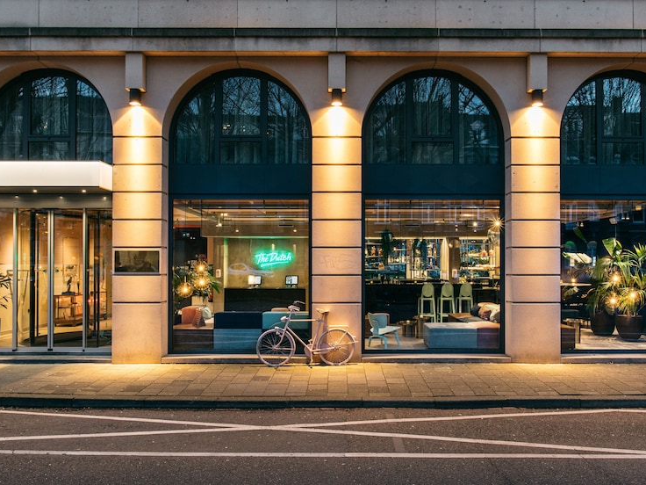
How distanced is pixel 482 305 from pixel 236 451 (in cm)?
658

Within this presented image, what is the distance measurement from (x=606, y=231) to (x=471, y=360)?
13.1ft

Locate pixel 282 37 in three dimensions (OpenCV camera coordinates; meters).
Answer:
(-0.76, -3.84, 9.63)

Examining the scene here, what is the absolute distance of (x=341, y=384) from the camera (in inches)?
326

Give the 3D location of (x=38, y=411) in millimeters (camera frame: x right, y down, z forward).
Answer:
(-4051, 2404, 7376)

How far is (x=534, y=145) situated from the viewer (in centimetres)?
977

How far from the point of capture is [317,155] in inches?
388

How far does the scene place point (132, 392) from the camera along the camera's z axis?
7.86 meters

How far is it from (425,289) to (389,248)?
1275mm

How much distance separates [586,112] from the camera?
33.7 feet

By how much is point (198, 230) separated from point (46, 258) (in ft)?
10.9

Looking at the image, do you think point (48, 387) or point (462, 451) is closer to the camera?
point (462, 451)

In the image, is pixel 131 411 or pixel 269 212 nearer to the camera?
pixel 131 411

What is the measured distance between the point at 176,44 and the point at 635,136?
9.20m

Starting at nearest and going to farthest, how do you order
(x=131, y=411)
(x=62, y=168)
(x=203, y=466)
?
(x=203, y=466)
(x=131, y=411)
(x=62, y=168)

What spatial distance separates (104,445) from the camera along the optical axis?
5.82m

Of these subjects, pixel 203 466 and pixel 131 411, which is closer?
pixel 203 466

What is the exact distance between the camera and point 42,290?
10.9 m

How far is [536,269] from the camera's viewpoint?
9751mm

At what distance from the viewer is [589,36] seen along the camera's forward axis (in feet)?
31.2

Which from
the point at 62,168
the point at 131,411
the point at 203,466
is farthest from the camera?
the point at 62,168

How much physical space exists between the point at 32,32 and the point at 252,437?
28.1ft

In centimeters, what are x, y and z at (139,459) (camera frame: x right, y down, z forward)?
(-191, 225, 536)
